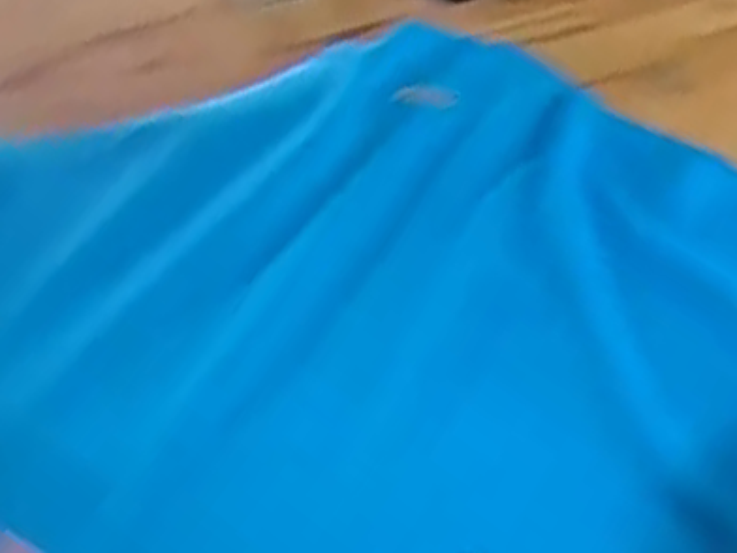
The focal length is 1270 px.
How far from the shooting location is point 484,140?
695 millimetres

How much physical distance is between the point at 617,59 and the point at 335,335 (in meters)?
0.304

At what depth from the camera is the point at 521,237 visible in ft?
2.117

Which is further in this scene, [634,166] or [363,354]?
[634,166]

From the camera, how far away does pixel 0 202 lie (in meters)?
0.717

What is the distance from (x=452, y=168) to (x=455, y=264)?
0.069m

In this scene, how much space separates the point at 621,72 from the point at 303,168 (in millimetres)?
227

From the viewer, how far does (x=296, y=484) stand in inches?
22.25

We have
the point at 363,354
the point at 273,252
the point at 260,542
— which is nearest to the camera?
the point at 260,542

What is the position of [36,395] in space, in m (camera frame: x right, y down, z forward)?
(-0.157, 0.056, 0.627)

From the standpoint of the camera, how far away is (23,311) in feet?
2.166

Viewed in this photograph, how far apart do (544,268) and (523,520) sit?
141 mm

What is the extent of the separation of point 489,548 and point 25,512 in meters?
0.209

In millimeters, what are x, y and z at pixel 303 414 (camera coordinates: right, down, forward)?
(-29, 63, 593)

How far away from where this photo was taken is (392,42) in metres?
0.768

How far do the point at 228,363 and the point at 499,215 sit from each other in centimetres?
15.9

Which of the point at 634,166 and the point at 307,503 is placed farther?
the point at 634,166

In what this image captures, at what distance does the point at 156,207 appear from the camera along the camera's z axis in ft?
2.314

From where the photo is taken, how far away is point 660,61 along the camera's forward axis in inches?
31.55

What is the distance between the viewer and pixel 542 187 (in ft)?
2.191

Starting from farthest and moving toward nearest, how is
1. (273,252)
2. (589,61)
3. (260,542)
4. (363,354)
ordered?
(589,61) > (273,252) > (363,354) > (260,542)

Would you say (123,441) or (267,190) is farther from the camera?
(267,190)

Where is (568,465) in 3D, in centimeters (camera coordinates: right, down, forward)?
(8.7, 8.1, 54.9)
